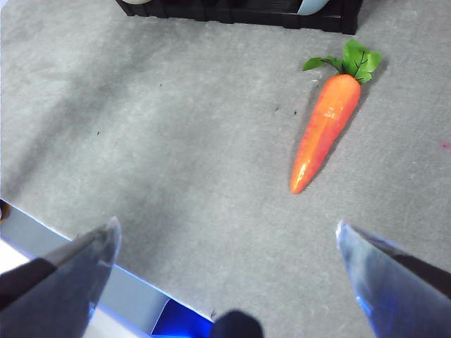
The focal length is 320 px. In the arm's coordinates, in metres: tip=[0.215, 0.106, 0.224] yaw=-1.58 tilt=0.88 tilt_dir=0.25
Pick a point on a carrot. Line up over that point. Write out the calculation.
Carrot: pixel (325, 129)
Going straight down, the gripper lands at: (292, 287)
Offset right in the picture ≈ 0.052 m
Offset up in the picture ≈ 0.153 m
Picture right, in the arm's axes = (cos(yaw), sin(yaw)) = (cos(-1.58), sin(-1.58)) = (-0.009, -1.000)
Picture up, in the arm's axes = (-sin(yaw), cos(yaw)) = (1.000, -0.009)
Move = offset right × picture right + offset up × picture up = 0.052 × (-0.009, -1.000) + 0.153 × (1.000, -0.009) = (0.153, -0.053) m
Target = tip + move = (0.215, 0.106) + (0.153, -0.053) = (0.368, 0.053) m
Distance to move = √(0.153² + (-0.053)²) = 0.162 m
Lined up to begin with (within 0.02 m)? 0.162 ≥ 0.02, so no
